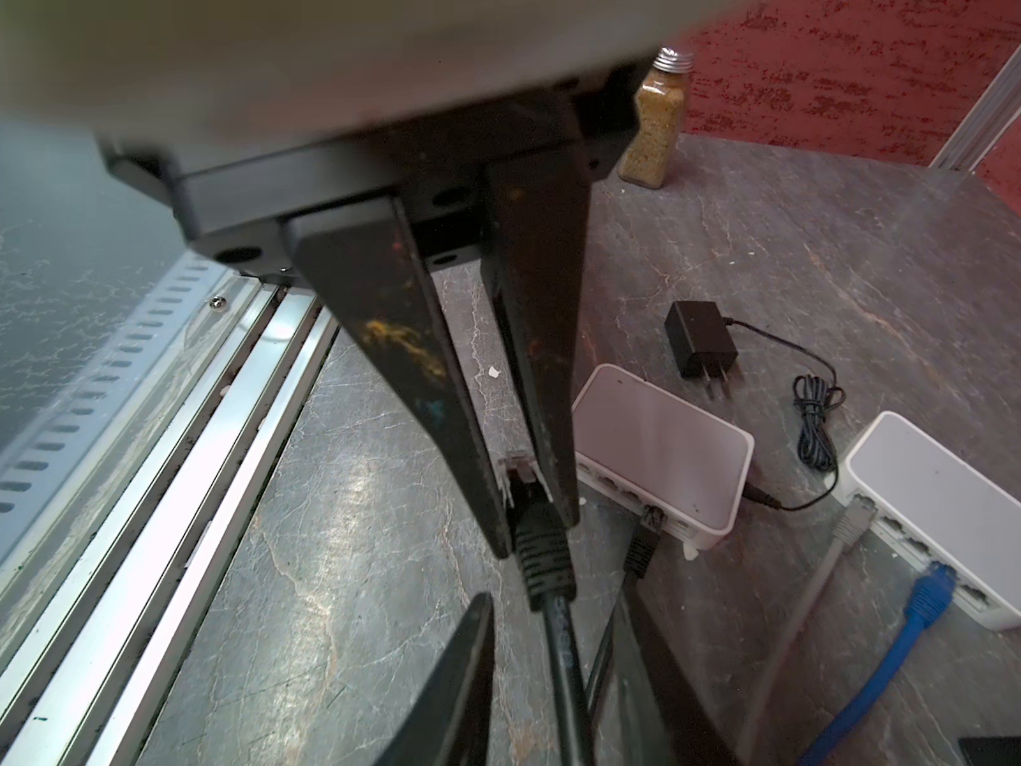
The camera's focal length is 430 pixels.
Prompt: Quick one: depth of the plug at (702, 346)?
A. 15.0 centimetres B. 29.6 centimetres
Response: B. 29.6 centimetres

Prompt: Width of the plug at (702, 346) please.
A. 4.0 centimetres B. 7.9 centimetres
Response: A. 4.0 centimetres

